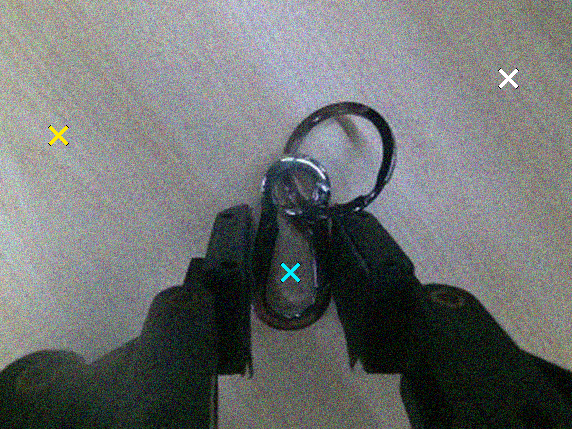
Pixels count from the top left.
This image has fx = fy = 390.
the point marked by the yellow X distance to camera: 103mm
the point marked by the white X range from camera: 110mm
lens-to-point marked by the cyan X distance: 94mm
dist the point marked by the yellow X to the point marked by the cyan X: 75mm
